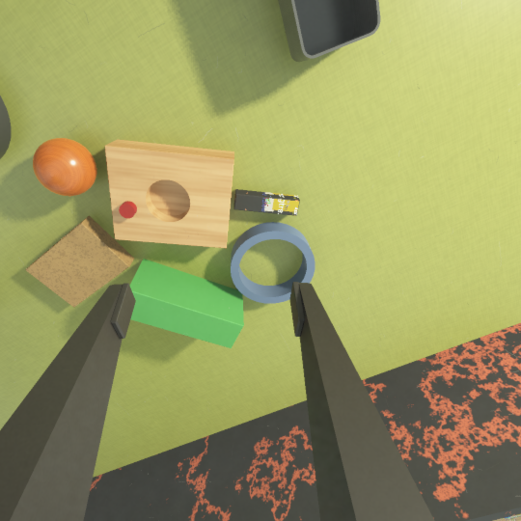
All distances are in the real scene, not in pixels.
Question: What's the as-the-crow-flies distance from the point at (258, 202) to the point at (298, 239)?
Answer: 0.059 metres

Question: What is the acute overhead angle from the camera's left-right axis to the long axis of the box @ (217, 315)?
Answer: 25 deg

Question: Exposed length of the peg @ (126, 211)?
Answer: 0.008 metres

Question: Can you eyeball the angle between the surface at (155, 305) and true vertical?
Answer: 89 deg

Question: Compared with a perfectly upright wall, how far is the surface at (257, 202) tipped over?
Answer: 89 deg

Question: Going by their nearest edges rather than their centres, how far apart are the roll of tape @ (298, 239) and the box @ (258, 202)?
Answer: 0.016 metres

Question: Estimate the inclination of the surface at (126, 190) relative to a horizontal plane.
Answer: 0 deg

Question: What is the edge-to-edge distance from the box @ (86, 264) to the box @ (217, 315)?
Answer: 0.010 metres

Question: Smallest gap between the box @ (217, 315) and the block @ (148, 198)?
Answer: 0.039 metres

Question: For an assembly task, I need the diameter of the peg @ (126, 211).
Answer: 0.015 metres

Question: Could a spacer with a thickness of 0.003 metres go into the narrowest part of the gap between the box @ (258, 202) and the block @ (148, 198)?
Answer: yes

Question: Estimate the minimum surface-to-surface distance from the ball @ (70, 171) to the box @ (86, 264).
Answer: 0.031 metres

